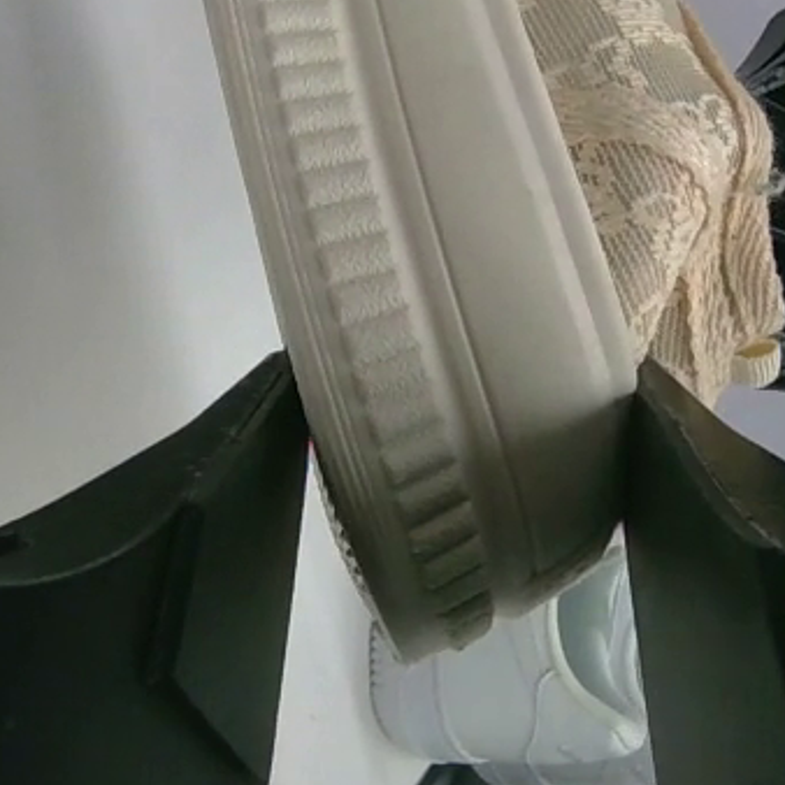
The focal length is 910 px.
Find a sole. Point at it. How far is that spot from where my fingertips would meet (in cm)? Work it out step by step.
Where the fingertips would meet: pixel (461, 378), depth ≈ 14.9 cm
Sole: pixel (451, 323), depth ≈ 12.0 cm
Forward = object depth - fingertip depth = 12.0 - 14.9 = -2.9 cm
Right of the fingertips ≈ -0.1 cm
Down from the fingertips ≈ -1.1 cm
Straight-line distance = sqrt(forward^2 + right^2 + down^2) = sqrt((-2.9)^2 + (-0.1)^2 + (-1.1)^2) = 3.1 cm
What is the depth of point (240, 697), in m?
0.102
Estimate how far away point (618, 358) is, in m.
0.126
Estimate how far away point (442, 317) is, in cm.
12.0
